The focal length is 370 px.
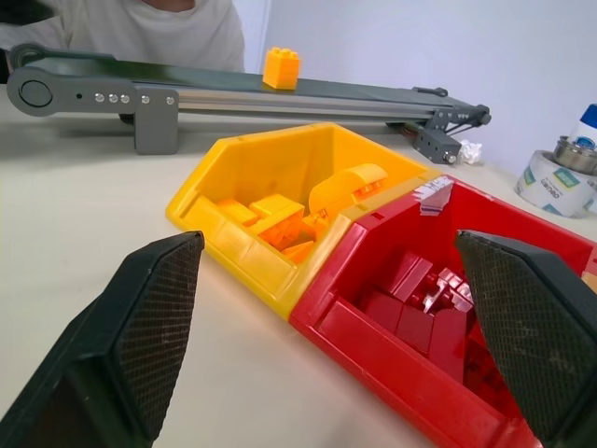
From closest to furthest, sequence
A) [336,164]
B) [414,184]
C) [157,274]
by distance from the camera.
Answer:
[157,274], [414,184], [336,164]

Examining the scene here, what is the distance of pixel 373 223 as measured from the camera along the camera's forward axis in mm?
202

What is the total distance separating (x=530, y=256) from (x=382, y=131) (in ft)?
1.96

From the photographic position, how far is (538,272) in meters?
0.07

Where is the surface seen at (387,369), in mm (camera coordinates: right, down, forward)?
(43, 67, 170)

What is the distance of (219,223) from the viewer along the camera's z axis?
228 millimetres

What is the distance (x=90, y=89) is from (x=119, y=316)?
0.32m

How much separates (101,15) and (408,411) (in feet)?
2.56

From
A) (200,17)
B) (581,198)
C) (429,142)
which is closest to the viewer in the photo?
(581,198)

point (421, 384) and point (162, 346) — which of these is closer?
point (162, 346)

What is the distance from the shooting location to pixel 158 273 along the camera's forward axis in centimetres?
7.2

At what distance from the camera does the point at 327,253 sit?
7.74 inches

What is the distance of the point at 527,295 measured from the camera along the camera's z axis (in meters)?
0.07

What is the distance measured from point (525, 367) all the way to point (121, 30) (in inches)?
32.43

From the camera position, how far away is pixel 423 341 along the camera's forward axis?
20.0 cm

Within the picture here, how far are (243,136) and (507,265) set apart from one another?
0.711ft

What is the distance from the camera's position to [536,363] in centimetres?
6.9

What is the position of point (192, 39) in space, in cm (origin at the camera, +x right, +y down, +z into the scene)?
(-20.9, -38.0, 75.7)

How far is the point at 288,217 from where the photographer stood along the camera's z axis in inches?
10.55

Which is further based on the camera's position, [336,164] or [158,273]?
[336,164]

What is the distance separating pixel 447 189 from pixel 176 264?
238mm

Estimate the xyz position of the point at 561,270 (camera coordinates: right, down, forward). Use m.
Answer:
(0.051, 0.009, 0.070)

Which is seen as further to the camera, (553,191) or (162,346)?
(553,191)
